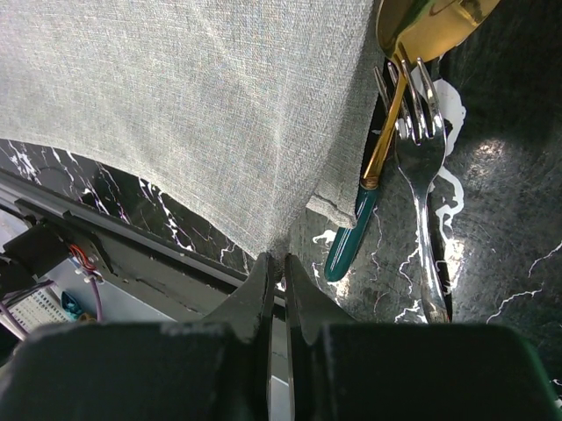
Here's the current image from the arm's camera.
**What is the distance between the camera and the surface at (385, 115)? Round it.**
about 15 cm

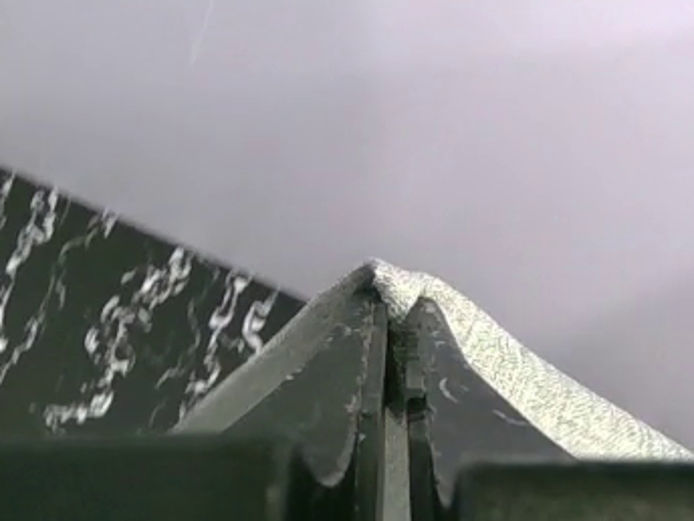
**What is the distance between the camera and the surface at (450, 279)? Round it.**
about 98 cm

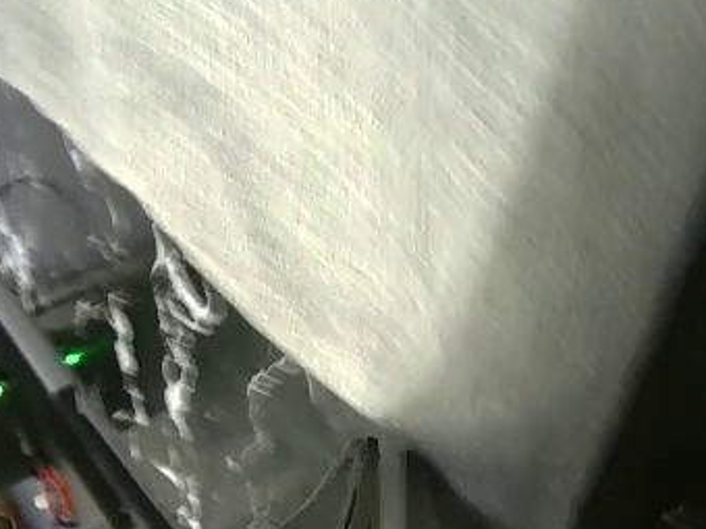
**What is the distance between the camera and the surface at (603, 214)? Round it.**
about 9 cm

